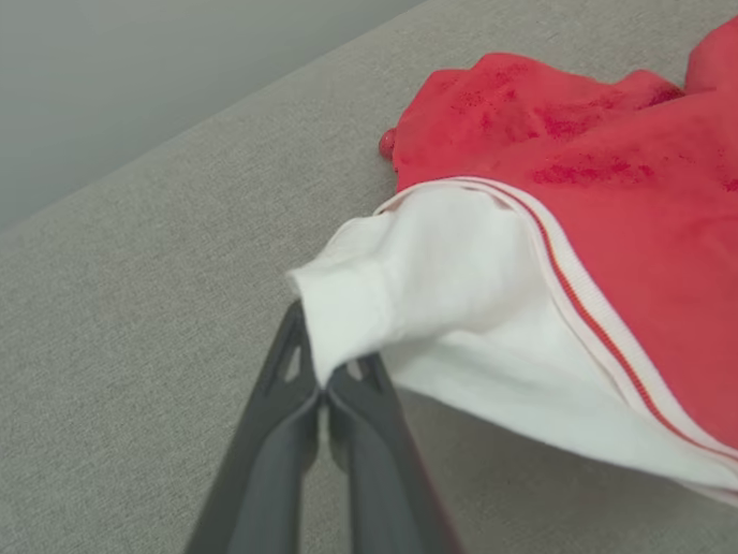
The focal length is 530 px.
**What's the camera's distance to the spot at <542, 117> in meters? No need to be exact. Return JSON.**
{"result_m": 0.28}

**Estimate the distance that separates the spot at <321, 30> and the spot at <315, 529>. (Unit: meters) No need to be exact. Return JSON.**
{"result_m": 0.55}

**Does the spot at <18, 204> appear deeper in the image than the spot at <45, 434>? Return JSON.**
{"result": true}

